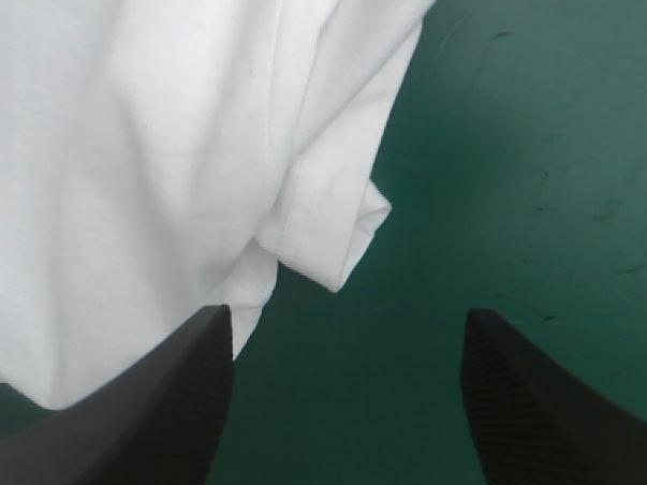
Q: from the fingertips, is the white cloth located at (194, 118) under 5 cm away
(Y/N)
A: N
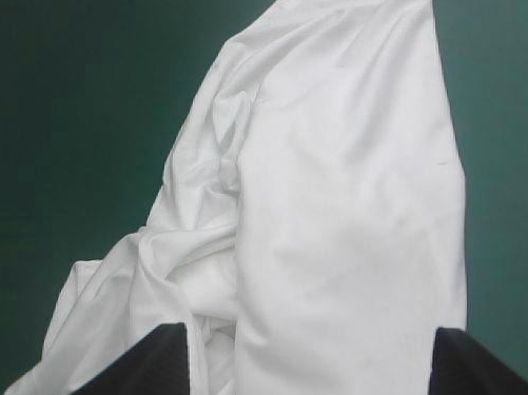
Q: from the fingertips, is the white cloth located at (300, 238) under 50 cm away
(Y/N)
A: Y
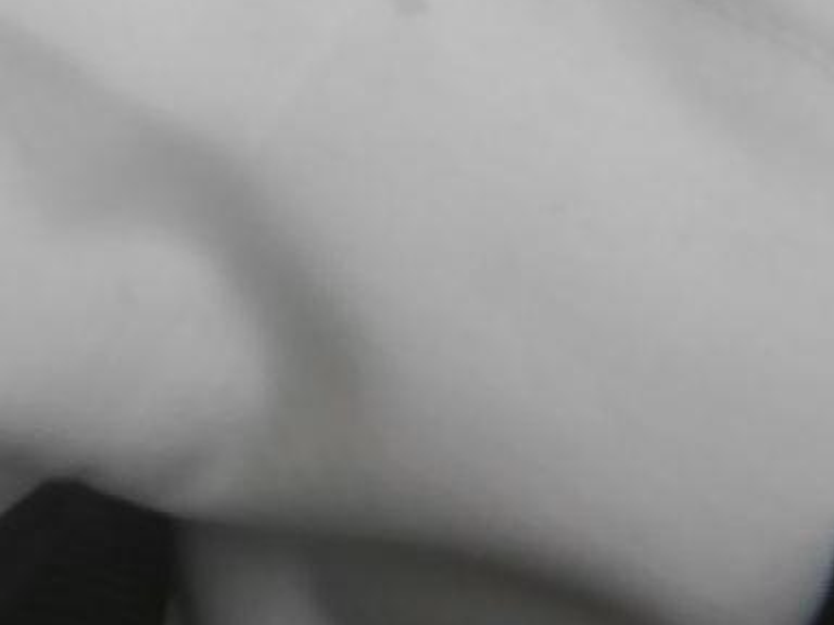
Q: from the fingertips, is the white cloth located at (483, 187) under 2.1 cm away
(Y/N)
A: N
